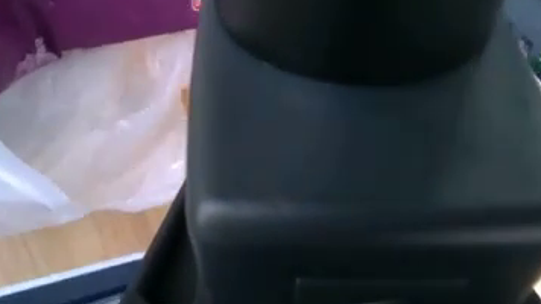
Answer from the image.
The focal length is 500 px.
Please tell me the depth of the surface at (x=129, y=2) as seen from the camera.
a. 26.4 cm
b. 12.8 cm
a.

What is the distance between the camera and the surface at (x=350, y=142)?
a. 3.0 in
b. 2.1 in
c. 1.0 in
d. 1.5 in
b.

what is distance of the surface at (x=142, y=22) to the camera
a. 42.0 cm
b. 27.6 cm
b.

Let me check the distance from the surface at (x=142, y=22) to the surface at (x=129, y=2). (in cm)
1.4 cm

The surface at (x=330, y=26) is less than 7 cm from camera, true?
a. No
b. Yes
b.

